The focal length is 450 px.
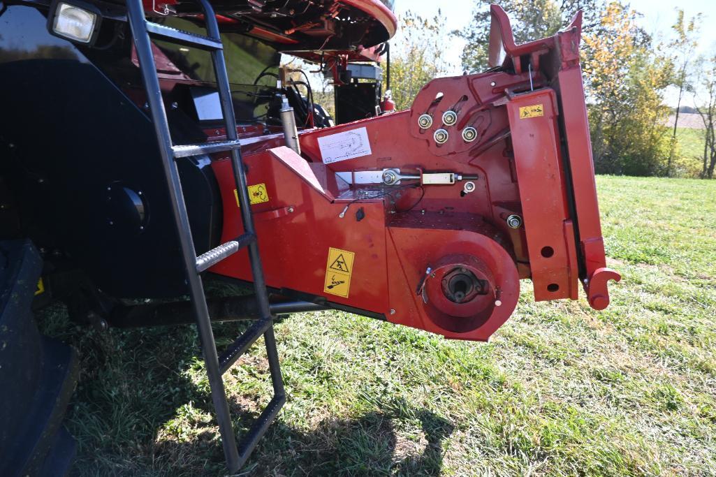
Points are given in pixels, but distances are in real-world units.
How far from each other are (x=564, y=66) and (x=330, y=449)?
6.40ft

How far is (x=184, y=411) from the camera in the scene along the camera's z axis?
7.79 ft

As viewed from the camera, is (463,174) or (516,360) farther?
(516,360)

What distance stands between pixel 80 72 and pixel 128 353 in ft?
5.48

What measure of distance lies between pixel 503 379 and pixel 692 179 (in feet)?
53.6

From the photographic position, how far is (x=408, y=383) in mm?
2592

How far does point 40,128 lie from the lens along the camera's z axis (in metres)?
1.90

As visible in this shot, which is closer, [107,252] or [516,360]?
[107,252]

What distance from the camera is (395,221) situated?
1993 mm

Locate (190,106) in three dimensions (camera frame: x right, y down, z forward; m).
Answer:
(-0.89, -0.70, 2.39)

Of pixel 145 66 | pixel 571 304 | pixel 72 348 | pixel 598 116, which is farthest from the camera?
pixel 598 116

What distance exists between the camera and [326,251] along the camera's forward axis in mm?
2012

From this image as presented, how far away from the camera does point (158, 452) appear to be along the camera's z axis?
2141 mm

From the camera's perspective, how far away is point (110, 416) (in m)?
2.30

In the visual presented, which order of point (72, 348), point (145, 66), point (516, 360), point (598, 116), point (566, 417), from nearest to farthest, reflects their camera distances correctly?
point (145, 66), point (72, 348), point (566, 417), point (516, 360), point (598, 116)

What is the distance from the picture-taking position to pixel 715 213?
7.02m

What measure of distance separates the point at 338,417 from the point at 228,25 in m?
2.68

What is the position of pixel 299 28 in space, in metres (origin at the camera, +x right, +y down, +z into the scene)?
(-0.39, -1.39, 2.98)

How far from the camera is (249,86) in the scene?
11.8 feet

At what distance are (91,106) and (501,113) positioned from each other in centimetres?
172

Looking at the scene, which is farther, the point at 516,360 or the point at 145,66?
the point at 516,360

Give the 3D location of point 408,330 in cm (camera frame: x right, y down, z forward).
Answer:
(34, 62, 305)

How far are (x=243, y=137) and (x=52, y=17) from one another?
121cm
